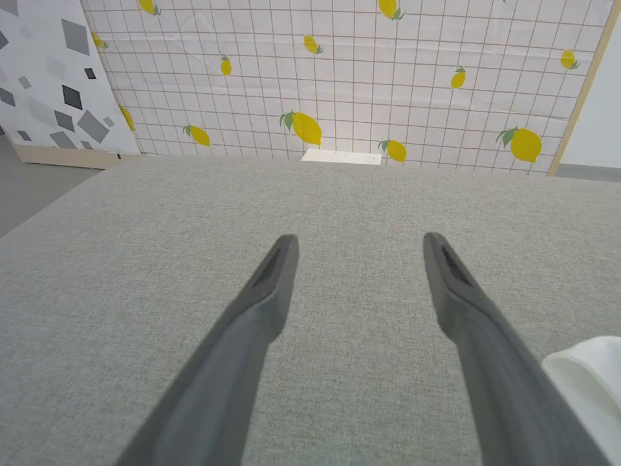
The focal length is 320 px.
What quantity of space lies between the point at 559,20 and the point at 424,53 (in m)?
0.27

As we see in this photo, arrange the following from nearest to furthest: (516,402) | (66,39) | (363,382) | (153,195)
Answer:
(516,402) → (363,382) → (153,195) → (66,39)

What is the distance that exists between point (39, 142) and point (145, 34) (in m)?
0.61

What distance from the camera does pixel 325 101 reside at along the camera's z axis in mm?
784

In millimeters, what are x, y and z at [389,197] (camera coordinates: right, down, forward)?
(78, -36, 308)

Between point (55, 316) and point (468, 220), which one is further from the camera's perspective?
point (468, 220)

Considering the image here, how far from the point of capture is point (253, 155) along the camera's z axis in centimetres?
93.5

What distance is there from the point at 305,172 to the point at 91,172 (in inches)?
40.31

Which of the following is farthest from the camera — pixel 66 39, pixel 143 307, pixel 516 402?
pixel 66 39

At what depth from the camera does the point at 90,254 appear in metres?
0.28

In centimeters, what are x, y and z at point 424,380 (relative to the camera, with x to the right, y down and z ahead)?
(6.2, 8.0, 16.9)

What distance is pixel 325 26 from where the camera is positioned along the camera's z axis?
26.67 inches

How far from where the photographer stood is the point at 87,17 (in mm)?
797

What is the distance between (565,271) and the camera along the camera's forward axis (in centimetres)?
21.6

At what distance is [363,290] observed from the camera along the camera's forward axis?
0.720ft

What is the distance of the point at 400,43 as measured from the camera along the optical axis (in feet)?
2.16

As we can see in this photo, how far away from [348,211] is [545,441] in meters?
0.25

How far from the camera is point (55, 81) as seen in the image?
933 millimetres

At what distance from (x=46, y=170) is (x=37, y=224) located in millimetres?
1060

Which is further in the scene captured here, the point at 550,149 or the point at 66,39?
the point at 66,39

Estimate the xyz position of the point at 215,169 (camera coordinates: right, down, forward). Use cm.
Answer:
(-11.1, -7.5, 38.5)

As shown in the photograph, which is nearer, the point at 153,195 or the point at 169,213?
the point at 169,213

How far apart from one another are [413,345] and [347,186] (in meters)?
0.19
